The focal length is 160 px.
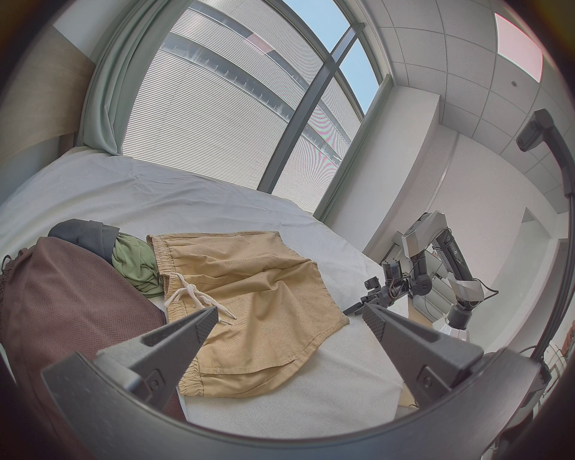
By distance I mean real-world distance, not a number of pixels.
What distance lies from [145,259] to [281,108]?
160.2 cm

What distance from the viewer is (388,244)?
2.294 metres

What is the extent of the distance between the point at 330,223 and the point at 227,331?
7.343ft

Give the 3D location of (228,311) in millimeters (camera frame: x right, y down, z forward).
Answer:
(-95, 132, 226)

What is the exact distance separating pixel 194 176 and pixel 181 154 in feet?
0.844

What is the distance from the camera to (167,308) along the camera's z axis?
0.176 metres

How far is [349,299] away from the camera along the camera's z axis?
481 mm

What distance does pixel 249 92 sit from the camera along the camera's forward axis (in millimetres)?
971

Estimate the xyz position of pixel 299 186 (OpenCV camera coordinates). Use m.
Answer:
(0.146, -0.544, 1.854)

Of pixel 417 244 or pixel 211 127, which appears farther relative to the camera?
pixel 211 127

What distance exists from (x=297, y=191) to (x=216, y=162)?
1.016 meters

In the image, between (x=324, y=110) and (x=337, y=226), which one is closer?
(x=324, y=110)

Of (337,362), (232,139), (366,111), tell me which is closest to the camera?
(337,362)

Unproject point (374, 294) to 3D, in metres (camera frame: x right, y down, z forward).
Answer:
(0.240, 0.177, 0.375)

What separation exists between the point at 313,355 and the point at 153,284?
31.5cm

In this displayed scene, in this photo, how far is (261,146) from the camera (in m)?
1.350

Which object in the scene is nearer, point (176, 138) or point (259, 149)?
point (176, 138)

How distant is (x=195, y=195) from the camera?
0.631 meters

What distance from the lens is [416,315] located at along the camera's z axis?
163.5 cm

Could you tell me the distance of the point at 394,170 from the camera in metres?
1.772

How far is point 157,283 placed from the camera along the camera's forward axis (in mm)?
205

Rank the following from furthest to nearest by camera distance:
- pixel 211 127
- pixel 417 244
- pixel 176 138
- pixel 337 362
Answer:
pixel 211 127 > pixel 176 138 > pixel 417 244 > pixel 337 362

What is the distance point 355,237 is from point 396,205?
2.653ft
